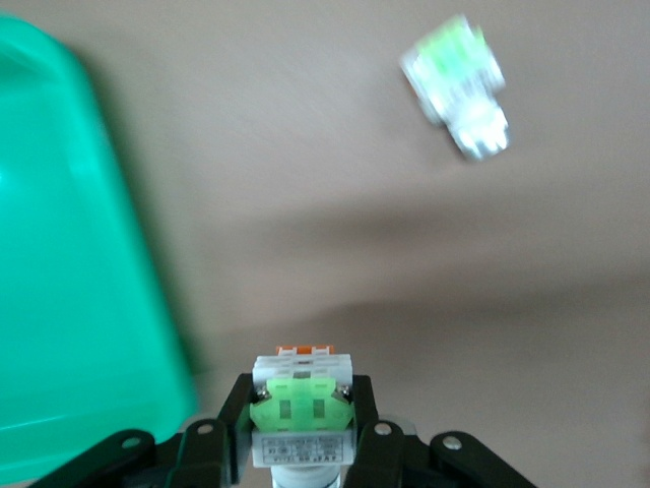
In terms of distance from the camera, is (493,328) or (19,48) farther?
(493,328)

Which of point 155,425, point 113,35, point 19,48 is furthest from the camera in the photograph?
point 155,425

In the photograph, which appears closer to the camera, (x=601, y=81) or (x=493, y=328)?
(x=601, y=81)

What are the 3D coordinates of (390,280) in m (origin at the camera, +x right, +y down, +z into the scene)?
(0.040, 0.020, 0.254)

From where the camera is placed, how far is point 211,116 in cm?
23.5

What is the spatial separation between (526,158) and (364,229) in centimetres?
10.4

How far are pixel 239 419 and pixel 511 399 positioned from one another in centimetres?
21.9

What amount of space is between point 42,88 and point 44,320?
0.16 meters

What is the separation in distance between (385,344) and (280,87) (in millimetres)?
175

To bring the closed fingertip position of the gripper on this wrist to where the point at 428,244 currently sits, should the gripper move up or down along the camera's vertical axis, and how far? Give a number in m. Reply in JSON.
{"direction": "up", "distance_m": 0.065}

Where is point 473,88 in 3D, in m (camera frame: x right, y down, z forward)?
(0.076, -0.084, 0.205)

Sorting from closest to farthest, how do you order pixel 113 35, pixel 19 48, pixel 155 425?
pixel 19 48, pixel 113 35, pixel 155 425

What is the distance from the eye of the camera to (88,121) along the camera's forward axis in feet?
0.70

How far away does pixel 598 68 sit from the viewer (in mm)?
217

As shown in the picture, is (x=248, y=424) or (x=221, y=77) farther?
(x=221, y=77)

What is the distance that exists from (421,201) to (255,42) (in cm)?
13.4

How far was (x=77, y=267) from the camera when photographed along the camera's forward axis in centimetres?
26.4

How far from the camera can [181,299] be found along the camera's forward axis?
262mm

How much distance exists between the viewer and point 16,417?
29.9cm

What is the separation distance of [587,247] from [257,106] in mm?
220

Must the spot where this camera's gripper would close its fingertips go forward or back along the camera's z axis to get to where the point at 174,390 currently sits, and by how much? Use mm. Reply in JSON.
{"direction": "forward", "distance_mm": 80}

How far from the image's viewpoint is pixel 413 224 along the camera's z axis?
0.24 m

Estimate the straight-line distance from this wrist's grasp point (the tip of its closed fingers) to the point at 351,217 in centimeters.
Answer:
11.8

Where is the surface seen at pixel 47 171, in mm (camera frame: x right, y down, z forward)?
(-179, -49, 248)

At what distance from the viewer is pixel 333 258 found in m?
0.25

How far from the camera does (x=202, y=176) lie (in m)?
0.24

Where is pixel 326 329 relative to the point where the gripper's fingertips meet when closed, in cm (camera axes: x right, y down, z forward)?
(0.9, -0.8, 10.1)
